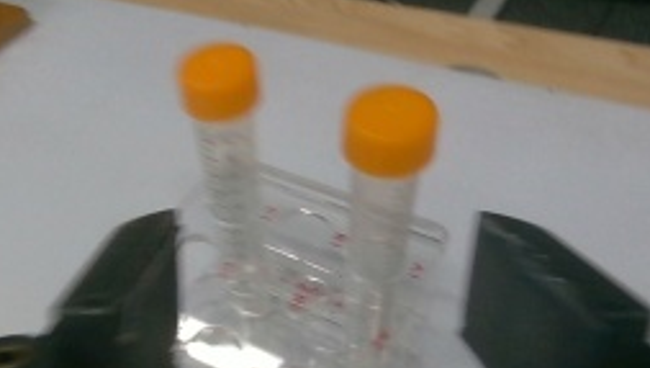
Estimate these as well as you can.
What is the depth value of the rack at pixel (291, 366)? 209 millimetres
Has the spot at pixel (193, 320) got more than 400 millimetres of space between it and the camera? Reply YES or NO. NO
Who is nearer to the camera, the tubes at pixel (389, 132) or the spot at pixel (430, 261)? the tubes at pixel (389, 132)
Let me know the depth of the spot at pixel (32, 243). 256 millimetres
